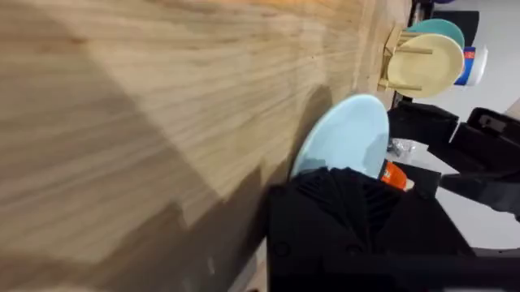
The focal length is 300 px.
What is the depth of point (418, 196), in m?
0.156
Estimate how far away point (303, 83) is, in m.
0.172
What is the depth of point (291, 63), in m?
0.148
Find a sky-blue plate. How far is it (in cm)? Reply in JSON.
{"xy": [441, 27], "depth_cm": 52.4}
